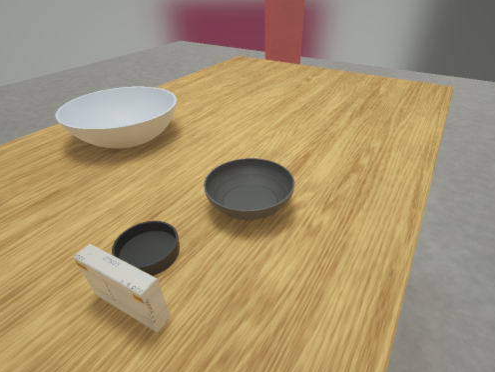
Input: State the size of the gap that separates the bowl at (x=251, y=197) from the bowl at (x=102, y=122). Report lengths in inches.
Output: 5 inches.
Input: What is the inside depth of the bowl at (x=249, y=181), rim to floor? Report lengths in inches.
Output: 1 inch.
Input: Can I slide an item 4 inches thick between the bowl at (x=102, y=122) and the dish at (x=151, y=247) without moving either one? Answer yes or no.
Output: Yes.
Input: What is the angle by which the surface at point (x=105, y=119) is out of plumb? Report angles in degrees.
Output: 48°.
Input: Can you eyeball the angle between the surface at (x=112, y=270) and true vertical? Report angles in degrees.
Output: 89°.
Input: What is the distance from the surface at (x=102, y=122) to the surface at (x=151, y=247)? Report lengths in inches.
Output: 11 inches.
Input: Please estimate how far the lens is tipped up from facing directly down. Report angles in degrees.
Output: 54°.
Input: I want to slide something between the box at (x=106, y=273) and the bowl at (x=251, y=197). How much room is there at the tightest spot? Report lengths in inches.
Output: 4 inches.
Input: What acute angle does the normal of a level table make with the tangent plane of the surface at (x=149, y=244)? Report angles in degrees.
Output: 90°.
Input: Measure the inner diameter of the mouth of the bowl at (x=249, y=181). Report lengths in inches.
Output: 3 inches.
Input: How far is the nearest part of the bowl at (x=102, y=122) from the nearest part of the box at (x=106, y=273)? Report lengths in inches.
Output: 7 inches.
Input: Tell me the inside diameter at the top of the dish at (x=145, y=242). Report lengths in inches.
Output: 2 inches.
